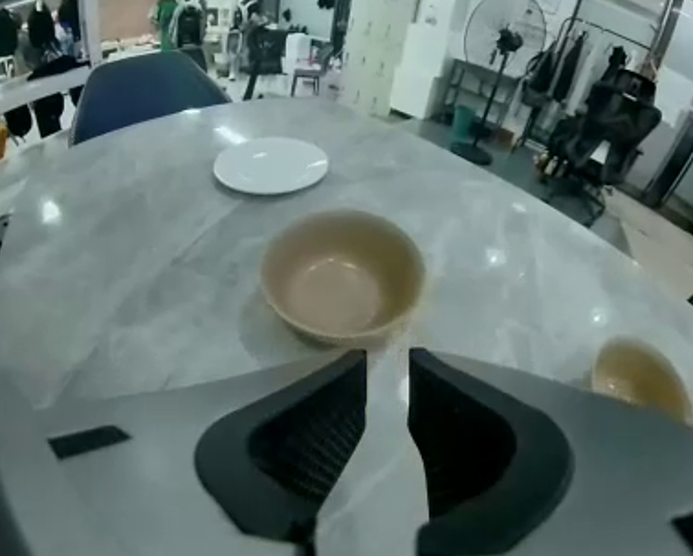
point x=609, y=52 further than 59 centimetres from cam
yes
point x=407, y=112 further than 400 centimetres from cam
no
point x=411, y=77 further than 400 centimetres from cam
no
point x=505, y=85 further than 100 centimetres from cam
yes
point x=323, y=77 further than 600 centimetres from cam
no
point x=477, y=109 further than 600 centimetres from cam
no
